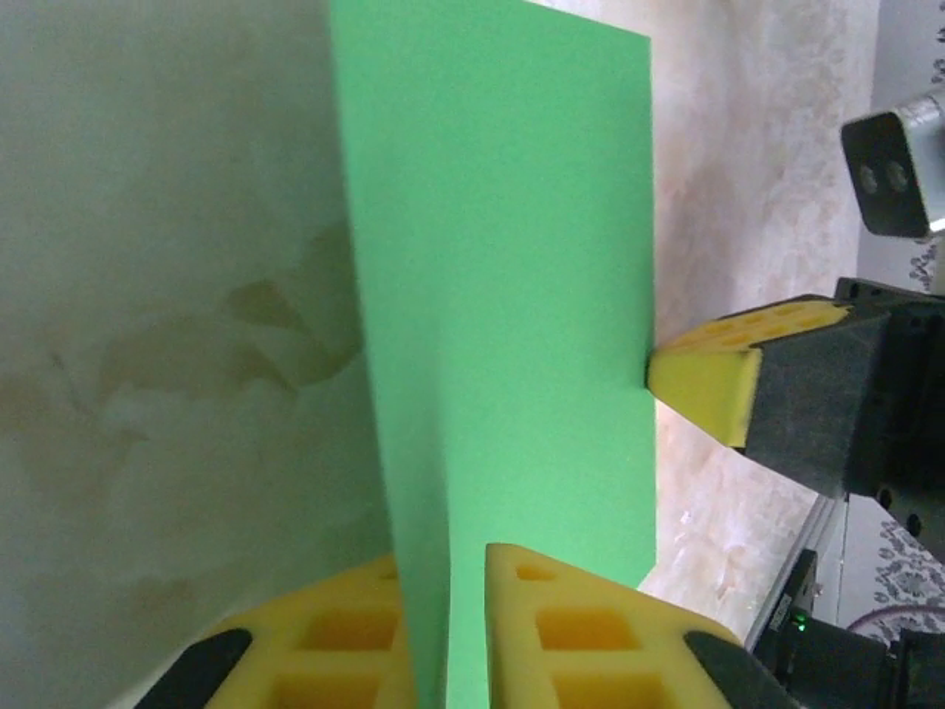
The TCP must translate sideways to align with the green sheet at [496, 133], by 6 millimetres right.
